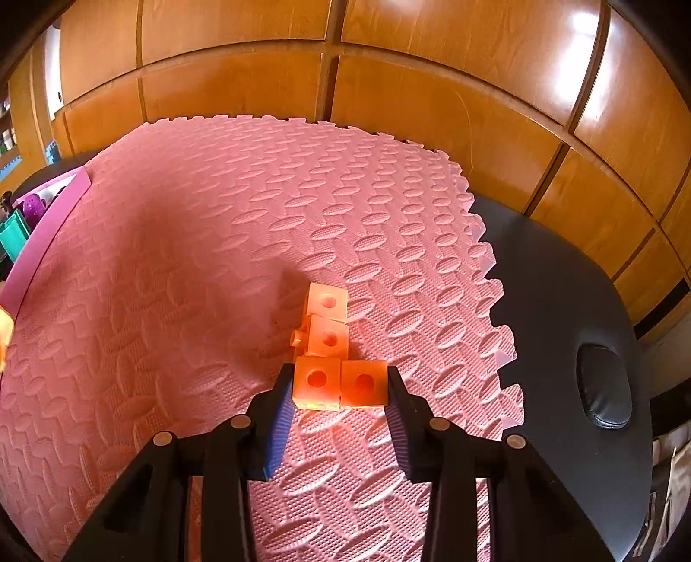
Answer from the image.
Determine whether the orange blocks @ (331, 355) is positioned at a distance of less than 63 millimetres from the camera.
no
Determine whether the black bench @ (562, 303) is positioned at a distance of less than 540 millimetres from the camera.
yes
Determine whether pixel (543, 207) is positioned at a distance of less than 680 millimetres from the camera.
yes
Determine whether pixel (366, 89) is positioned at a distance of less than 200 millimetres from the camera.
no
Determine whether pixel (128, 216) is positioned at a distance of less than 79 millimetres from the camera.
no
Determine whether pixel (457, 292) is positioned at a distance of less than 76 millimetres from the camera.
no
